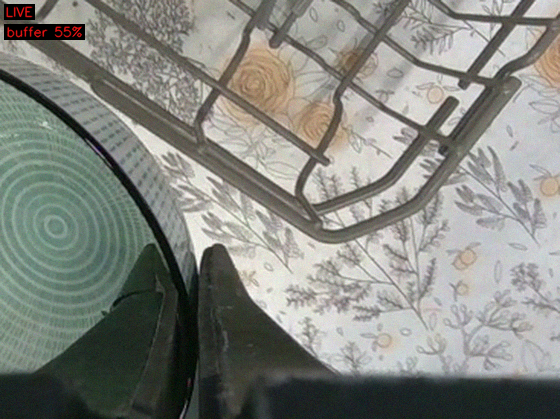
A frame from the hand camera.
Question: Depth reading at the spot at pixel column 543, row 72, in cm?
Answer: 37.4 cm

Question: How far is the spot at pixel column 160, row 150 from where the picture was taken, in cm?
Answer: 35.0 cm

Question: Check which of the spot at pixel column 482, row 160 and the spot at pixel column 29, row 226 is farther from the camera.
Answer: the spot at pixel column 482, row 160

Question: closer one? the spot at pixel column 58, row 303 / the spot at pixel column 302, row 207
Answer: the spot at pixel column 58, row 303

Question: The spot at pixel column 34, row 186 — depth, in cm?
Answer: 16.4 cm

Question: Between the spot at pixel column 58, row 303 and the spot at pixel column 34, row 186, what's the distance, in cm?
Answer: 3.3 cm

